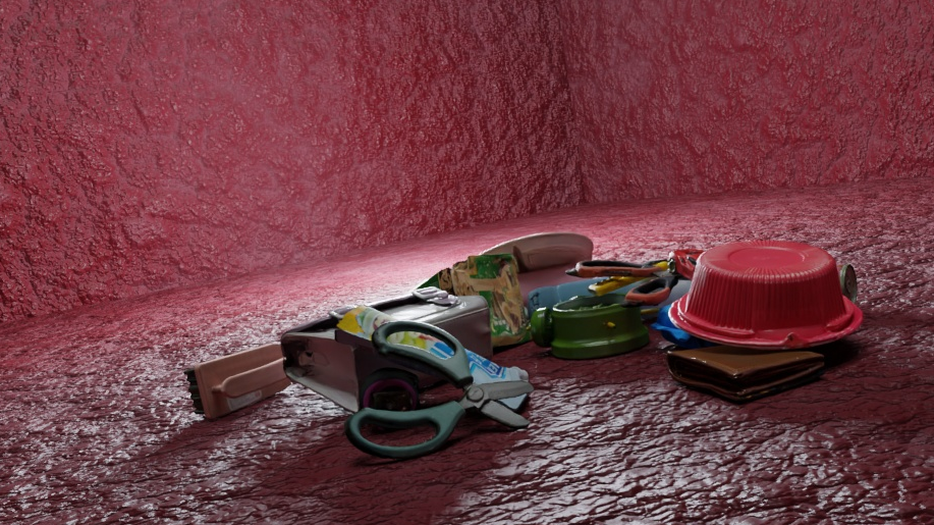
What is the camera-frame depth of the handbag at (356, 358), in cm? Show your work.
Edges: (285, 373), (490, 330)
Physical size across the view ~ 23.6 cm
Size in pixels = sqrt((490 - 285)**2 + (373 - 330)**2) = 209 px
Focal length ~ 930 px
Distance from the camera = focal length * physical size / size in pixels = 930 * 23.6 / 209 = 105.0 cm
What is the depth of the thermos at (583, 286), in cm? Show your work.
Edges: (525, 296), (682, 296)
Physical size across the view ~ 20.7 cm
Size in pixels = 682 - 525 = 157 px
Distance from the camera = focal length * physical size / size in pixels = 930 * 20.7 / 157 = 122.6 cm
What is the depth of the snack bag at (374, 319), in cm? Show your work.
Edges: (347, 311), (528, 396)
Physical size across the view ~ 19.6 cm
Size in pixels = sqrt((528 - 347)**2 + (396 - 311)**2) = 200 px
Distance from the camera = focal length * physical size / size in pixels = 930 * 19.6 / 200 = 91.1 cm
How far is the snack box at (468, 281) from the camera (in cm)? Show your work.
Edges: (420, 287), (519, 287)
Physical size across the view ~ 12.7 cm
Size in pixels = 519 - 420 = 99 px
Distance from the camera = focal length * physical size / size in pixels = 930 * 12.7 / 99 = 119.3 cm
